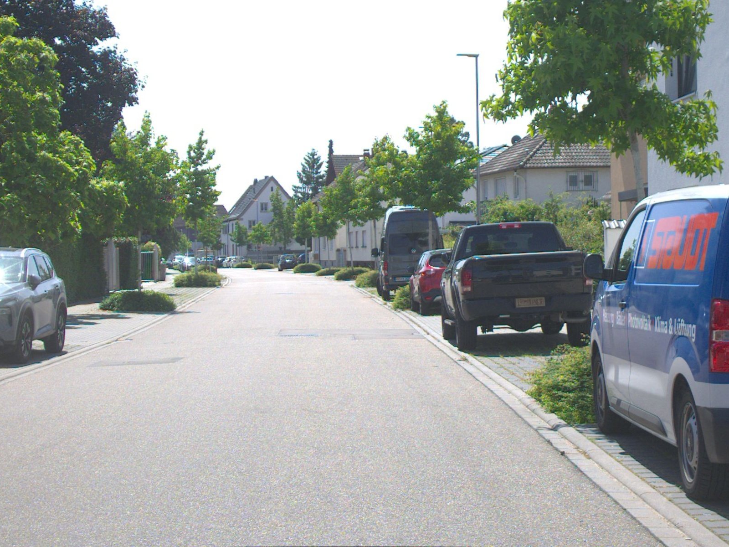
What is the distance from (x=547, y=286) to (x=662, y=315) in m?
12.7

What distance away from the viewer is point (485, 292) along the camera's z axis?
905 inches

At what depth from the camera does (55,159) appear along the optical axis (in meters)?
37.7

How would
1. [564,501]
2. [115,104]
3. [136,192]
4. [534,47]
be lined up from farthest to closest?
1. [115,104]
2. [136,192]
3. [534,47]
4. [564,501]

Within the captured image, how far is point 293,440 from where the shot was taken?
12.5m

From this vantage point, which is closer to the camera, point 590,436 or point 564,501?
point 564,501

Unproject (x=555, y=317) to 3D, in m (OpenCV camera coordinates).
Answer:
(2.80, 0.63, 22.89)

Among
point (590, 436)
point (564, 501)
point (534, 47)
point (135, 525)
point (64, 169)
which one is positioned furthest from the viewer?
point (64, 169)

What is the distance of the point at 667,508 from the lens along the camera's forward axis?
9.23 meters

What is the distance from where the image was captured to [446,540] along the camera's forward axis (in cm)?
822

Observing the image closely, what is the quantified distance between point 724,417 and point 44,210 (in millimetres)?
28844

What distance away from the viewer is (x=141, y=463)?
1125cm

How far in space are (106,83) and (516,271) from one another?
3368cm

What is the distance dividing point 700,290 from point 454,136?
33.8 m

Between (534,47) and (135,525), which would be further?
(534,47)

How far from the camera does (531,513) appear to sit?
29.7 ft

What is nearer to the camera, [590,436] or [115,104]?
[590,436]

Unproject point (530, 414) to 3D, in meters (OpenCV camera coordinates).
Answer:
(1.56, 1.31, 14.74)

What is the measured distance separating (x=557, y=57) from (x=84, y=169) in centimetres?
2337

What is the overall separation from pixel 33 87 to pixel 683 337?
94.4ft

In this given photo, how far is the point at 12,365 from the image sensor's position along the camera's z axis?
22.3 m

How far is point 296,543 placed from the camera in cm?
820

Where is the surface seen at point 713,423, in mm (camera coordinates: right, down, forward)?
(1945, 827, 8726)
